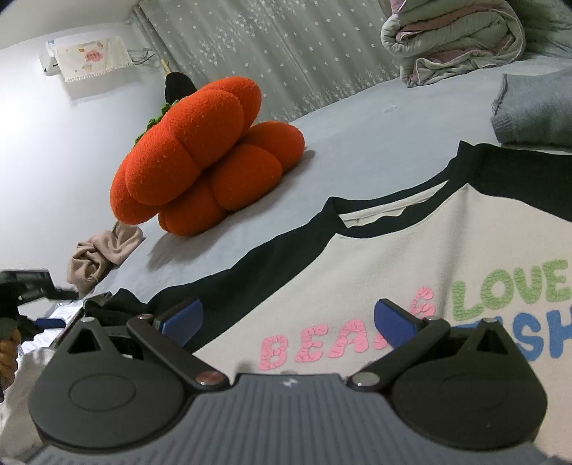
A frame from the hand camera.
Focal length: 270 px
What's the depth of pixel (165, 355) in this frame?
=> Pixel (165, 355) sits about 6.1 cm away.
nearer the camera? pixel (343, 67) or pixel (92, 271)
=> The closer one is pixel (92, 271).
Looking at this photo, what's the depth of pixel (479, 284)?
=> Somewhere near 11.1 cm.
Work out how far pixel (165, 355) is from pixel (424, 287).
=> I'd say 12.6 cm.
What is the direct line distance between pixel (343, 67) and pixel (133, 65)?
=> Around 189.8 cm.
